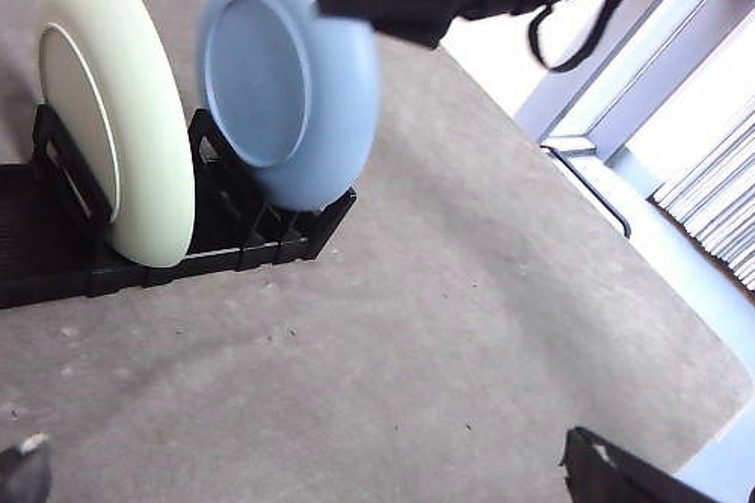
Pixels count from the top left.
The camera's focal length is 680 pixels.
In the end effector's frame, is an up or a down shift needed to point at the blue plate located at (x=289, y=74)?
Up.

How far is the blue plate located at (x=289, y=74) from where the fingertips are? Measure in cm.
36.3cm.

